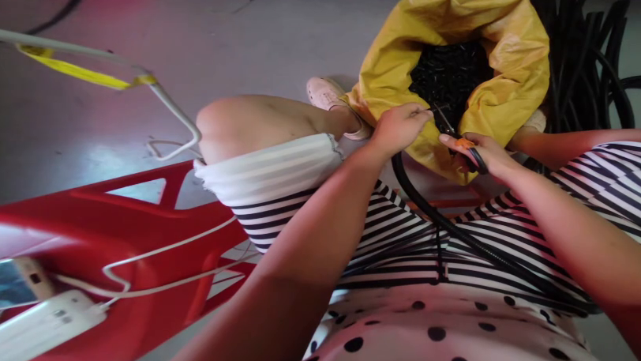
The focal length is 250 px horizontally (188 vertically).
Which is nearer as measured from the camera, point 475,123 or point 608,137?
point 608,137

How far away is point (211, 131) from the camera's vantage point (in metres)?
0.34

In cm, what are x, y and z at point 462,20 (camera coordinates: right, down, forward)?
(28.8, -46.8, 43.8)

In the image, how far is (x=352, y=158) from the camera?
333 mm

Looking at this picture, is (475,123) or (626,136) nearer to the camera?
(626,136)

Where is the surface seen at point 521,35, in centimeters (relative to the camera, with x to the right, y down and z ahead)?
(37.3, -38.1, 35.6)

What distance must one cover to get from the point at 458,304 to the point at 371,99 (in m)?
0.44

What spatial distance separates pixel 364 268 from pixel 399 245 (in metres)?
0.06

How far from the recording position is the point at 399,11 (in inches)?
17.38

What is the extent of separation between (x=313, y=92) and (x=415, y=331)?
75.0cm

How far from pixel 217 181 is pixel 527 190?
0.38m

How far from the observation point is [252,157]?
0.33 meters

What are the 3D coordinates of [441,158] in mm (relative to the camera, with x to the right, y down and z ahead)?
(244, -56, 485)

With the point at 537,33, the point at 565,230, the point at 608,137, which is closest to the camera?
the point at 565,230

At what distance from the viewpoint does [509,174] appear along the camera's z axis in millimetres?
273

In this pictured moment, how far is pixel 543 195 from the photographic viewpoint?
9.38 inches

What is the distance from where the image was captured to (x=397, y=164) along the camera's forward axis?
0.36 meters

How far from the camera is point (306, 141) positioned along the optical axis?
34.4 cm

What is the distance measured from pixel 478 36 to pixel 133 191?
123.9 cm

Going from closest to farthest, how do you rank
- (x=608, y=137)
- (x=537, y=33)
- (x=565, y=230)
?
(x=565, y=230)
(x=608, y=137)
(x=537, y=33)

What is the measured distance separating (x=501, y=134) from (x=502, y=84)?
0.17 m

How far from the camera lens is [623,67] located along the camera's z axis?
410 millimetres

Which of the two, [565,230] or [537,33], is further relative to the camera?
[537,33]
